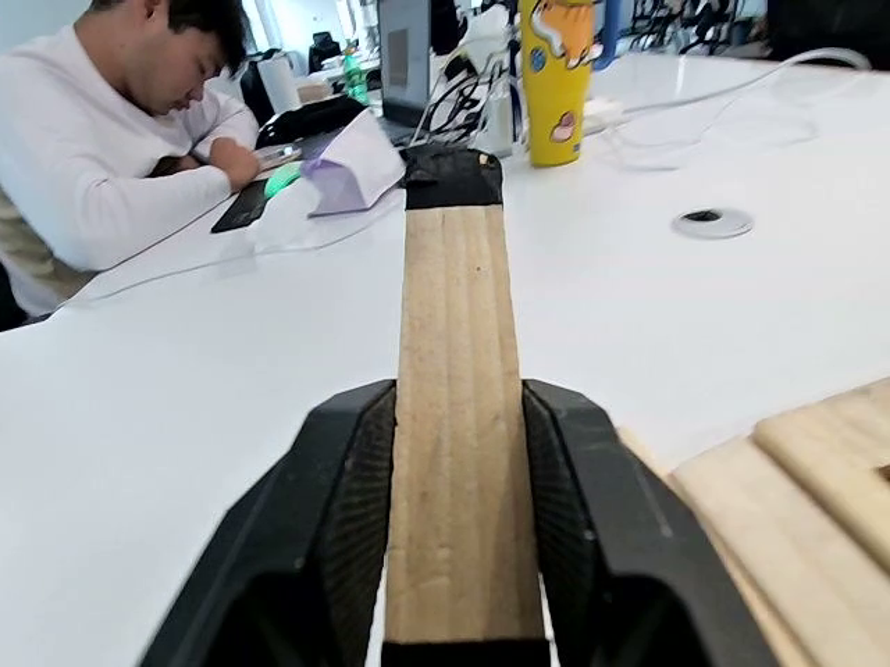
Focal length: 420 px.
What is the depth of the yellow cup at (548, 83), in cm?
49.9
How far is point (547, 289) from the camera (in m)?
0.322
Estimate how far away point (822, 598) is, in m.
0.118
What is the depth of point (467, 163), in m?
0.138
